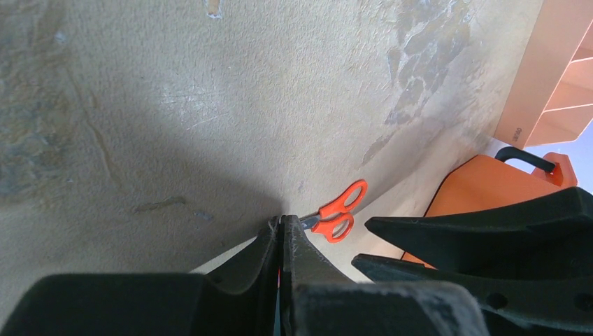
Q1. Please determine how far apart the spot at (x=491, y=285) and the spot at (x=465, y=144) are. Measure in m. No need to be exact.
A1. approximately 0.24 m

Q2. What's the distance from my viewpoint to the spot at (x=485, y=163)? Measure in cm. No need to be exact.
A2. approximately 40 cm

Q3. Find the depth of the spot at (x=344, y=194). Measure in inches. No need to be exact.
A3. approximately 7 in

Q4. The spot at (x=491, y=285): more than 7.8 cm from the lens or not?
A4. yes

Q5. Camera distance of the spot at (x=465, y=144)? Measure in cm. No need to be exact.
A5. approximately 35 cm

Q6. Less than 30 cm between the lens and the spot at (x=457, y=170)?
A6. no

